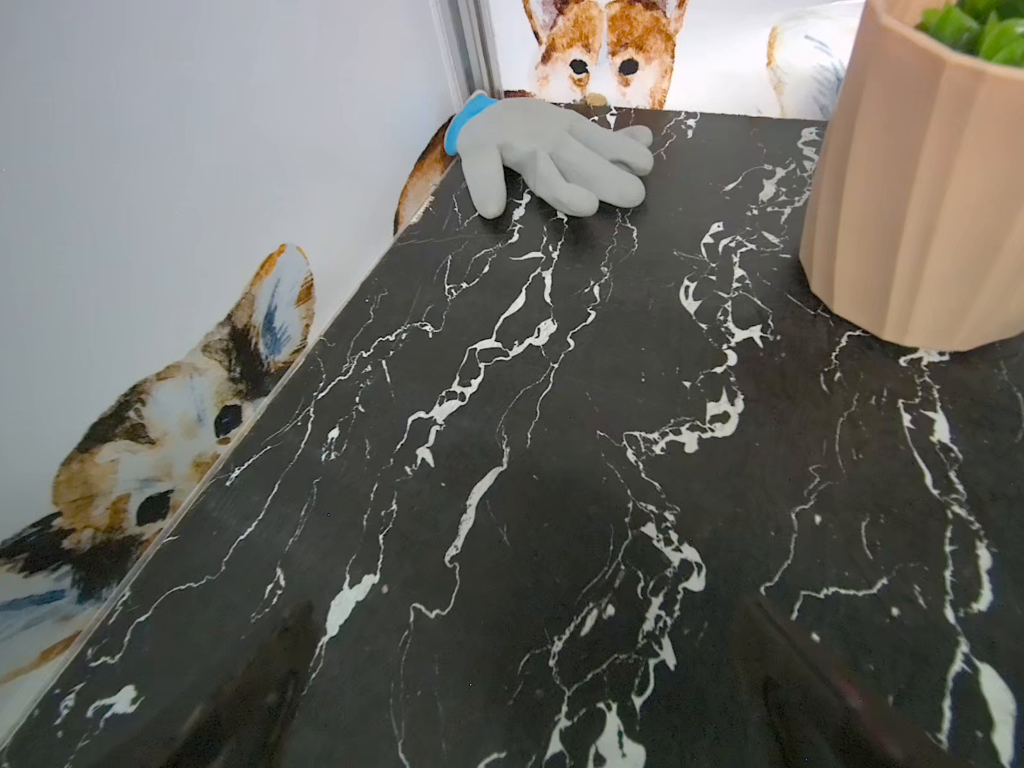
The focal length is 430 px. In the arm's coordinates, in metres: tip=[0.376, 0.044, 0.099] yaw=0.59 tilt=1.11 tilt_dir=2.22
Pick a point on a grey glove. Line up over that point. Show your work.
Grey glove: at (571, 158)
Where the gripper would land: (557, 658)
Offset right in the picture ~ 0.025 m
Offset up in the picture ~ 0.280 m
Picture right, in the arm's axes = (cos(yaw), sin(yaw)) = (cos(0.59), sin(0.59)) = (0.831, 0.556)
Picture up, in the arm's axes = (-sin(yaw), cos(yaw)) = (-0.556, 0.831)
Move = offset right * picture right + offset up * picture up = 0.025 * (0.831, 0.556) + 0.280 * (-0.556, 0.831) = (-0.135, 0.247) m
New position = tip + move = (0.376, 0.044) + (-0.135, 0.247) = (0.241, 0.291) m
Length of the move = sqrt((-0.135)**2 + 0.247**2) = 0.281 m
Lined up before the move (within 0.02 m)? 0.281 >= 0.02, so no
